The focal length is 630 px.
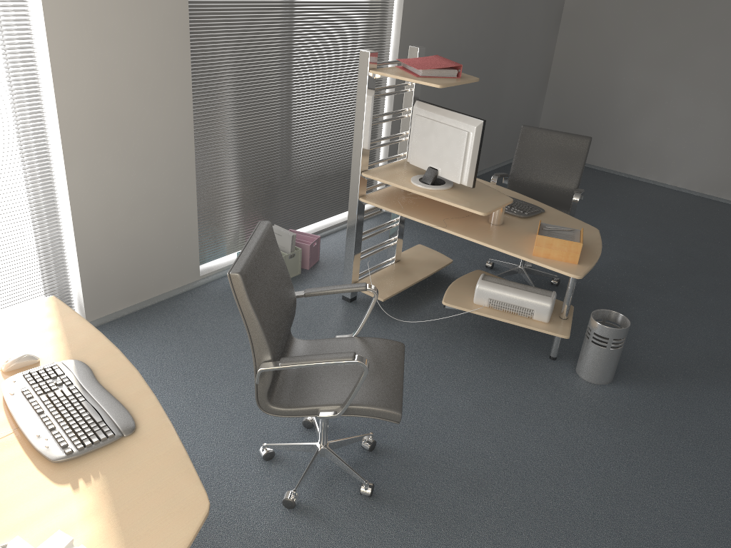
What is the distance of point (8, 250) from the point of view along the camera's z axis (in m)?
3.19

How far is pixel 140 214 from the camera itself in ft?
12.0

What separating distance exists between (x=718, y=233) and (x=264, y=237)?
4.98 m

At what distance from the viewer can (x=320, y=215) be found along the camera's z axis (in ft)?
16.6

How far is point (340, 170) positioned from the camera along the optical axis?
5.08 meters

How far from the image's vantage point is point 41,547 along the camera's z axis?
148 cm

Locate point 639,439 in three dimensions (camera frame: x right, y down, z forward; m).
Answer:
(1.36, 0.82, 3.15)

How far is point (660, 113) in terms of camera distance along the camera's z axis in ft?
22.4

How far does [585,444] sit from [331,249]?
2432 millimetres

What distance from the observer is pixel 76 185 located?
3.28 meters

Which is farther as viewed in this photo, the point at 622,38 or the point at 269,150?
the point at 622,38

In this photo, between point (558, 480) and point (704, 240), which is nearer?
point (558, 480)

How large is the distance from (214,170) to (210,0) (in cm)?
101

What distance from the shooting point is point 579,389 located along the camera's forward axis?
3.48 meters

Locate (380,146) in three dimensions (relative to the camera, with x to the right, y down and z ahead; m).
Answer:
(0.09, -0.77, 3.84)

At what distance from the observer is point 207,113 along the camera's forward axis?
3.86 metres

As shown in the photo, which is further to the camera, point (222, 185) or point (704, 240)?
point (704, 240)

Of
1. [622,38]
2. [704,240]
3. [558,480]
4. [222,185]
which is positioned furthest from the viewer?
[622,38]

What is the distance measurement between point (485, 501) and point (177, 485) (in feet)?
4.87

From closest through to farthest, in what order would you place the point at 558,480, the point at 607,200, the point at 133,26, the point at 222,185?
the point at 558,480 < the point at 133,26 < the point at 222,185 < the point at 607,200

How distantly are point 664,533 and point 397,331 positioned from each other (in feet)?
5.83

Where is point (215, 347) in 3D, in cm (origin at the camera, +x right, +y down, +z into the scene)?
(-84, 42, 356)

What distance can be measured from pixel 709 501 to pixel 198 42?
352cm
